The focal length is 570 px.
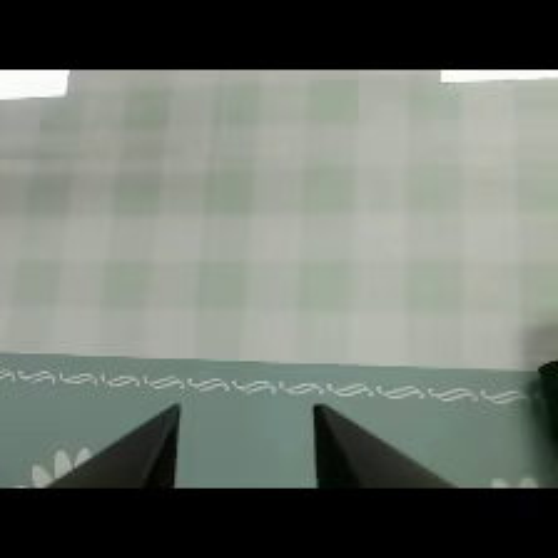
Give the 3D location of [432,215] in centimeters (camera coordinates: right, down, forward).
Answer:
(14.4, -7.2, 43.4)

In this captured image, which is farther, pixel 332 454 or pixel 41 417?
pixel 41 417

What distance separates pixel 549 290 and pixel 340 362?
156 mm

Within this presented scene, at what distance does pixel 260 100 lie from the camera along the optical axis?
48.3 centimetres

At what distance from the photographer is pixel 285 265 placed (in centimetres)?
44.6

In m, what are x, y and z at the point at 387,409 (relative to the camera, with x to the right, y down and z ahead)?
(0.104, 0.071, 0.408)

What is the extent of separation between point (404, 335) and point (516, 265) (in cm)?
9.5

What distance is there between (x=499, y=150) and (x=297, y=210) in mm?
159

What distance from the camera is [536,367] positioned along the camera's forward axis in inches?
15.62

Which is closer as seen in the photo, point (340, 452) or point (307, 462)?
point (340, 452)

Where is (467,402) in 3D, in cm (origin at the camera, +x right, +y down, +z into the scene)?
(15.7, 6.5, 40.0)

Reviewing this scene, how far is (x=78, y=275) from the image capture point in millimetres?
474

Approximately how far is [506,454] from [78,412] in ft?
1.027

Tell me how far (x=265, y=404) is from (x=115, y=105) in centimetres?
29.4

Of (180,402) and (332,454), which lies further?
(180,402)

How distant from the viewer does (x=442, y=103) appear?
454 millimetres

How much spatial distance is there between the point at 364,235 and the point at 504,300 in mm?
110

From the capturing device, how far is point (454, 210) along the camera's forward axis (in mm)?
432

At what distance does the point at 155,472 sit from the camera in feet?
0.515

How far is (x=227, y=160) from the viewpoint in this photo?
0.474 meters

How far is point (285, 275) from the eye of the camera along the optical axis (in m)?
0.444
